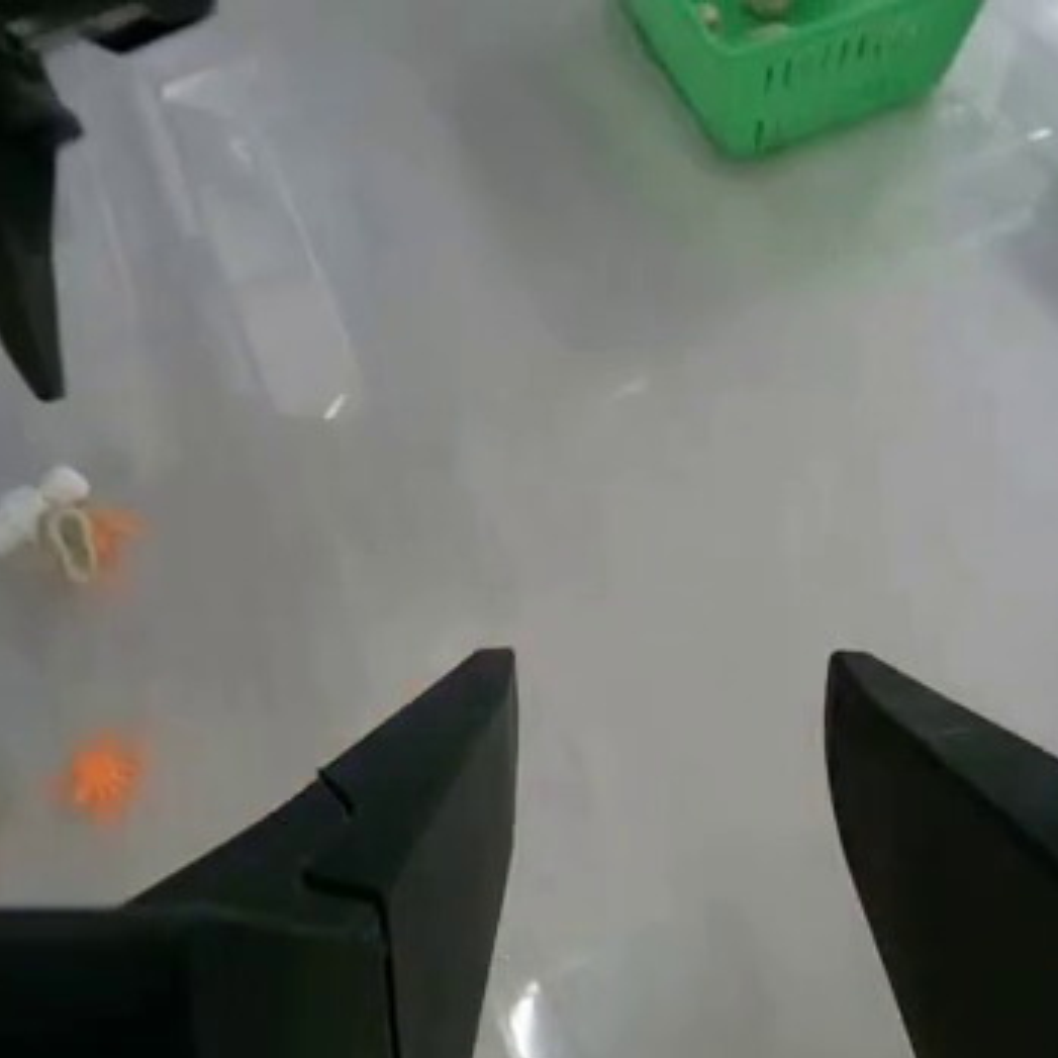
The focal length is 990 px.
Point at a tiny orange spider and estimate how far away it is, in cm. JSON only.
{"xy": [104, 768], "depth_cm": 27.9}
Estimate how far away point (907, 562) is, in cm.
28.7
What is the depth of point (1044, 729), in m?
0.261
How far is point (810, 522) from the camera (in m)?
0.295
